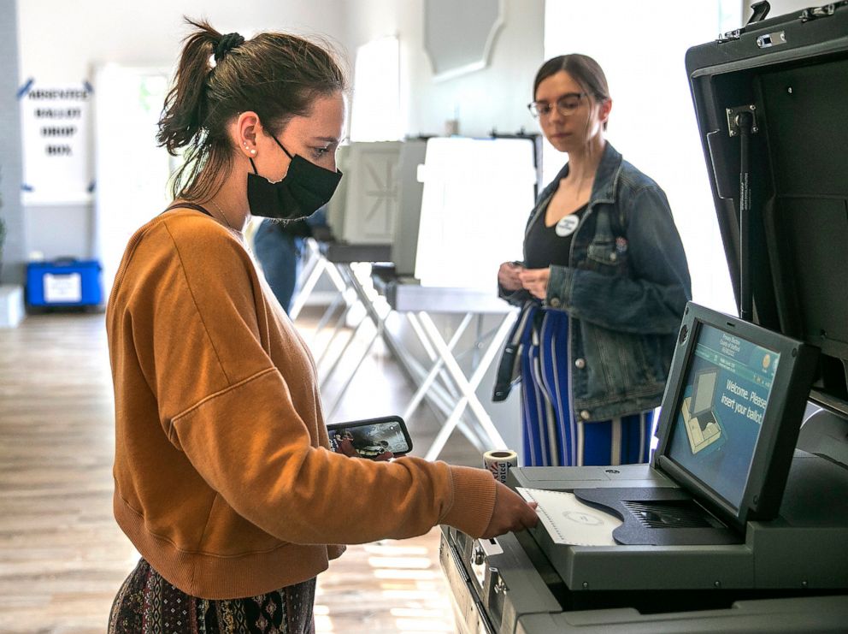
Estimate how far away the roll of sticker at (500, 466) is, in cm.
127.1
